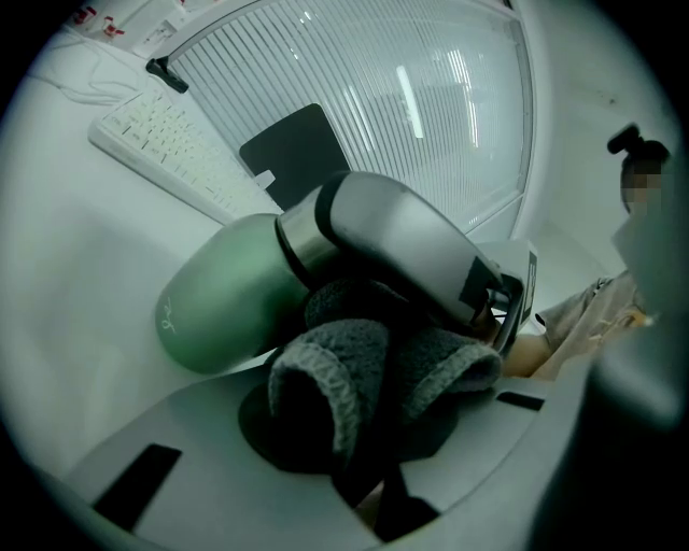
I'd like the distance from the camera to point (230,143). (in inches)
Maybe 12.0 in.
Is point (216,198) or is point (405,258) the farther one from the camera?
Point (216,198) is more distant.
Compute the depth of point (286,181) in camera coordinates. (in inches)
Maybe 15.8 in.
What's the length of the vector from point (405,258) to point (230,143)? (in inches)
Best guess: 20.5 in.
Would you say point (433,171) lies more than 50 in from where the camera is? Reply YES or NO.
NO
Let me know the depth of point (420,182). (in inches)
It's 23.1 in away.
